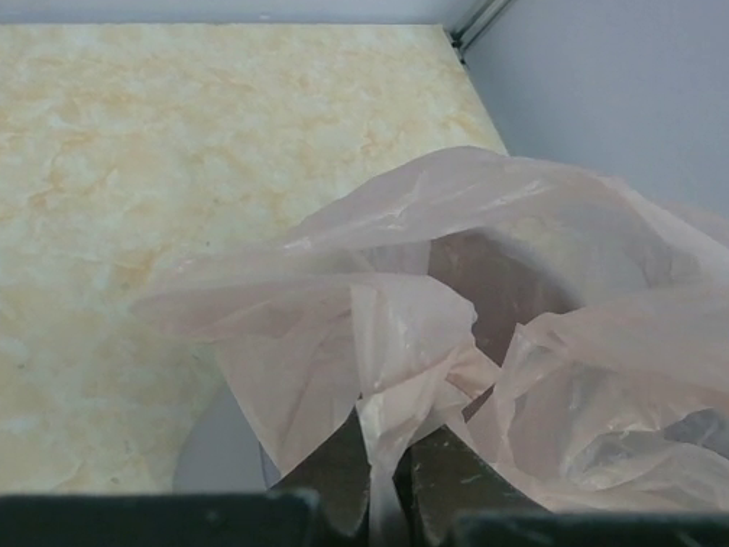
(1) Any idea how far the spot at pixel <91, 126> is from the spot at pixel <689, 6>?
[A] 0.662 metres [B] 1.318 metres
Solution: [A] 0.662 metres
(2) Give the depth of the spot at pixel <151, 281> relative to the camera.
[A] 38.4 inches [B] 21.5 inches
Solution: [B] 21.5 inches
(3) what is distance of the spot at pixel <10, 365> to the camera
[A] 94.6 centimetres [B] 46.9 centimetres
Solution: [B] 46.9 centimetres
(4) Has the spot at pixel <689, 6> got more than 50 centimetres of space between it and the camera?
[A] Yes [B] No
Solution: [A] Yes
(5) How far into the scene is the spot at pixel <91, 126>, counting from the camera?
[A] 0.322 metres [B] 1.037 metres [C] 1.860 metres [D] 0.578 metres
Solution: [D] 0.578 metres
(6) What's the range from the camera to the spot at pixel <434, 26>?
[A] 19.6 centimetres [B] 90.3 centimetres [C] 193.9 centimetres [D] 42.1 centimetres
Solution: [B] 90.3 centimetres
